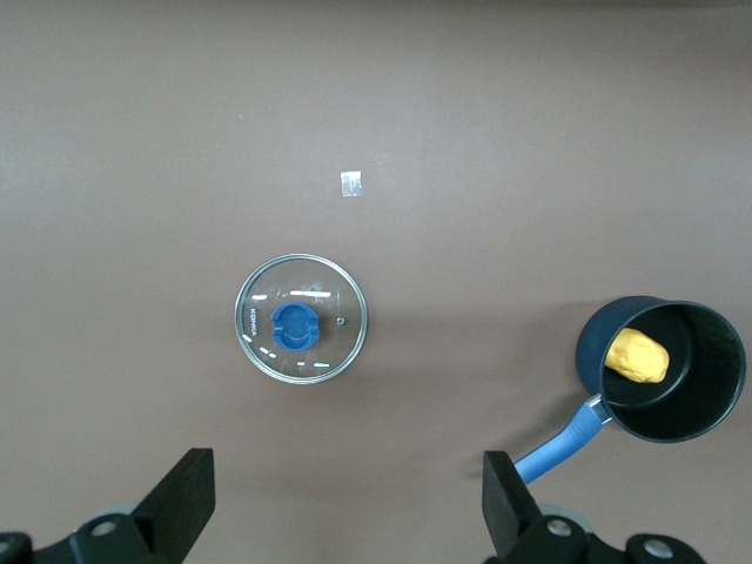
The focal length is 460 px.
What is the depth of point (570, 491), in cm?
62.3
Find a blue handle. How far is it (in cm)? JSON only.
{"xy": [591, 416], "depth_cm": 53.2}
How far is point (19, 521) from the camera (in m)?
0.632
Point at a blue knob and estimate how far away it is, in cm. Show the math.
Position in the image: (296, 322)
Edge pixels: (293, 302), (297, 351)
Span in the image = sqrt((297 - 293)**2 + (351 - 302)**2) = 49 px
True span ~ 6.0 cm
Depth = focal length * true span / span in the image = 460 * 6.0 / 49 = 56.3 cm
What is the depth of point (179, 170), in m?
0.572
